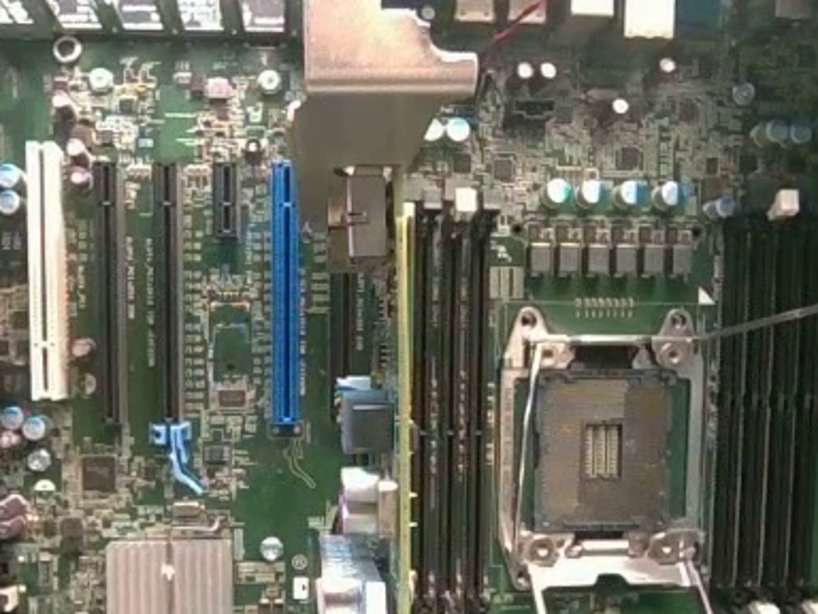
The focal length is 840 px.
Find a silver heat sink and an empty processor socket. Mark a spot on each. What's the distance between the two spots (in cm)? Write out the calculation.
Silver heat sink: pixel (167, 593), depth ≈ 29.9 cm
Empty processor socket: pixel (603, 444), depth ≈ 30.6 cm
Offset in the image plane ≈ 16.7 cm
Depth offset = 30.6 - 29.9 = 0.7 cm
Distance = √(offset in the image plane² + depth offset²) = √(16.7² + 0.7²) = 16.7 cm
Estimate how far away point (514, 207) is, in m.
0.298
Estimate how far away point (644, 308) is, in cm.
30.4
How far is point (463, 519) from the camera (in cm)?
30.4
